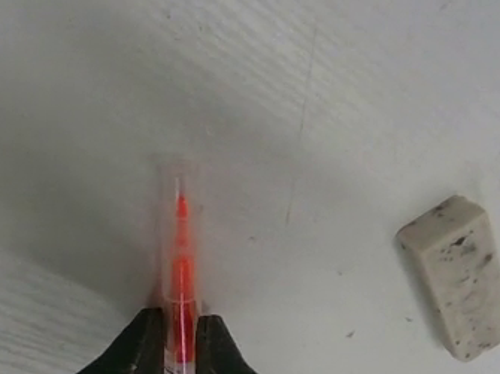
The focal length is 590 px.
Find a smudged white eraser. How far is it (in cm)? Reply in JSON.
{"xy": [450, 243], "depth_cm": 15.0}
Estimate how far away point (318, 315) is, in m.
0.165
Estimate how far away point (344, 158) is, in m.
0.138
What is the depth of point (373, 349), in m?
0.180
